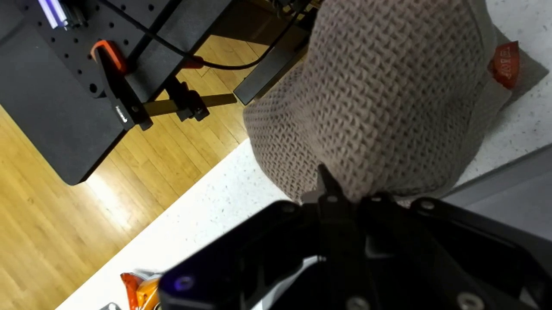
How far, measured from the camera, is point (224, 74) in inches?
48.41

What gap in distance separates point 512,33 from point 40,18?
19.07 inches

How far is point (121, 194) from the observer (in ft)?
5.082

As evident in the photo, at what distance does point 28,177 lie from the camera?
1739mm

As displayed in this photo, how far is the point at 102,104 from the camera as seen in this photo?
0.396 meters

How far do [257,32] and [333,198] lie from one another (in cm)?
61.8

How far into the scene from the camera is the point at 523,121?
230 mm

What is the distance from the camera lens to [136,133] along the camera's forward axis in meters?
1.432

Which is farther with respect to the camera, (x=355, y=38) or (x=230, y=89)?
(x=230, y=89)

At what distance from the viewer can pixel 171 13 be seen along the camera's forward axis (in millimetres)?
340

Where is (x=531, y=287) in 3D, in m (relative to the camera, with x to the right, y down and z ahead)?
(0.071, 0.039, 0.089)

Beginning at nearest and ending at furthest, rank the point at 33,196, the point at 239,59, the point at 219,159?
the point at 239,59 < the point at 219,159 < the point at 33,196

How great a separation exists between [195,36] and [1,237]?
2373 mm

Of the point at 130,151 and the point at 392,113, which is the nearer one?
the point at 392,113

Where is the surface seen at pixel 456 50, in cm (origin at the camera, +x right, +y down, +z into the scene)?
(7.1, -4.1, 12.6)

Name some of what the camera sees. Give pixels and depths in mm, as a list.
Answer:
- towel (379, 98): 127 mm

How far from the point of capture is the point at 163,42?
309mm

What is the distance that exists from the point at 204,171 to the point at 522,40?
1.258 metres
